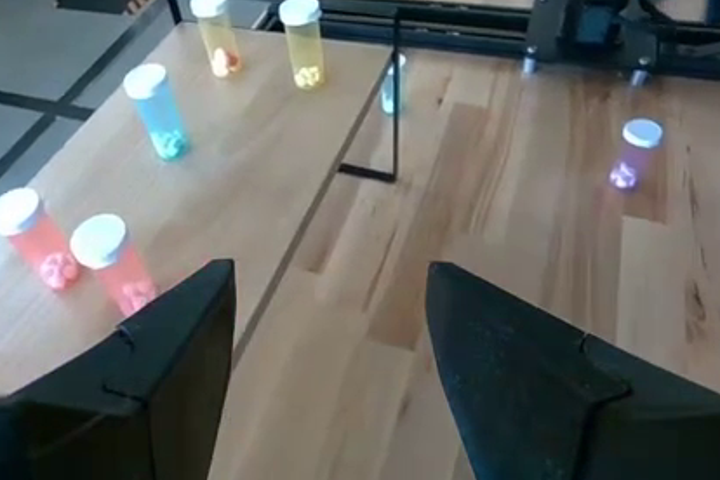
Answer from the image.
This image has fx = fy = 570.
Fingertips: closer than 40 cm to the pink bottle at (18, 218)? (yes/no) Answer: yes
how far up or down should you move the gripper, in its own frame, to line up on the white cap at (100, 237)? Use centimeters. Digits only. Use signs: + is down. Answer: 5
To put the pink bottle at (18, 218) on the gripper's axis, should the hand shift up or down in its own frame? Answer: down
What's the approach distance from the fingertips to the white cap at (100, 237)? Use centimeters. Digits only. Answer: 14
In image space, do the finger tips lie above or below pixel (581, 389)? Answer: above
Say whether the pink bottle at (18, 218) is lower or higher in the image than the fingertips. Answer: higher
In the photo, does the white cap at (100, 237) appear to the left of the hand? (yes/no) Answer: yes
